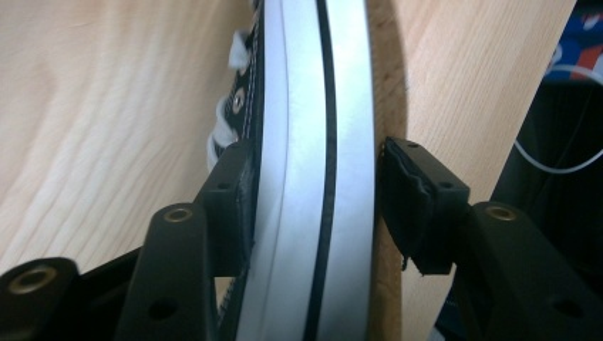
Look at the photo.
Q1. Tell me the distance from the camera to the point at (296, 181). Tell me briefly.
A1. The point at (296, 181) sits about 8.7 cm away.

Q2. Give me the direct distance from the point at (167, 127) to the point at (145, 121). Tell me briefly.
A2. Close to 1.1 cm.

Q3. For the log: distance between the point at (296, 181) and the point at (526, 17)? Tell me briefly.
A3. Approximately 20.4 cm.

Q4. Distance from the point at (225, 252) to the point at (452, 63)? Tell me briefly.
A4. Best guess: 17.7 cm.

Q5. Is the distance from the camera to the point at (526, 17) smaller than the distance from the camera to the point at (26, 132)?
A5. No.

